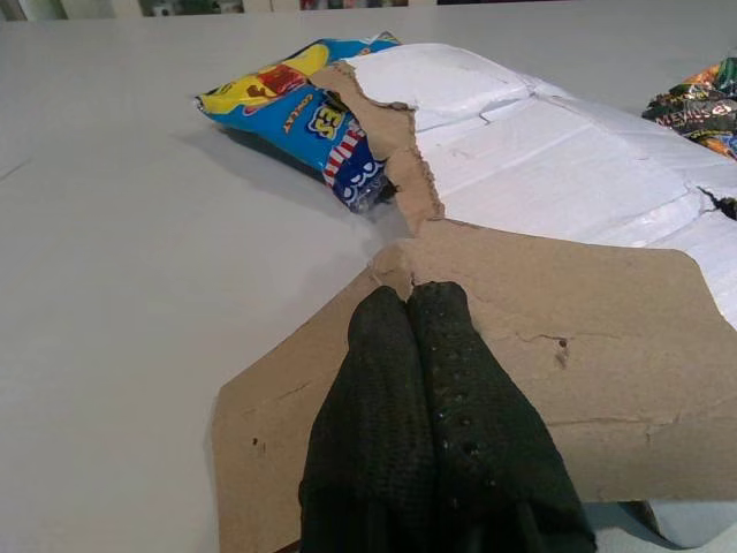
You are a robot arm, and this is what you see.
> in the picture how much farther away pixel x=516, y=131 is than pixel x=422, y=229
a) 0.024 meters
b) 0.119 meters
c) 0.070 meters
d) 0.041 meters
c) 0.070 meters
